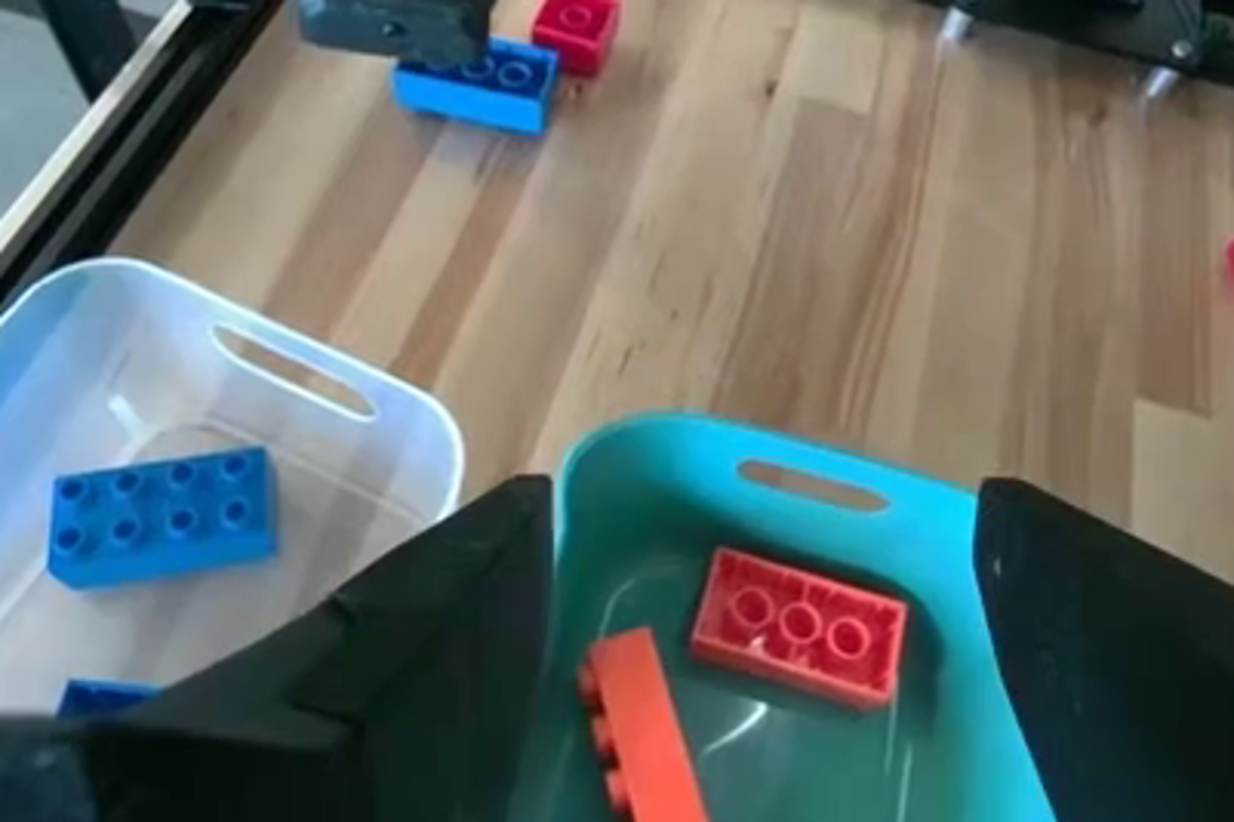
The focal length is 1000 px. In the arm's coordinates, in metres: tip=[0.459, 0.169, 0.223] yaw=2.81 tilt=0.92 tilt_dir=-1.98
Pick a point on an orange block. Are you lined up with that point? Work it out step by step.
Orange block: pixel (647, 746)
Going straight down, the gripper lands at: (666, 807)
Gap right in the image: about -0.006 m
Gap up in the image: about 0.016 m
Image right, in the arm's axes = (cos(yaw), sin(yaw)) = (cos(2.81), sin(2.81)) = (-0.946, 0.326)
Image up, in the arm's axes = (-sin(yaw), cos(yaw)) = (-0.326, -0.946)
Move = gap right * image right + gap up * image up = -0.006 * (-0.946, 0.326) + 0.016 * (-0.326, -0.946) = (0.000, -0.017) m
New position = tip + move = (0.459, 0.169) + (0.000, -0.017) = (0.459, 0.152) m
Distance to move = sqrt(0.000^2 + (-0.017)^2) = 0.017 m
Lined up (within 0.02 m)? 0.017 < 0.02, so yes
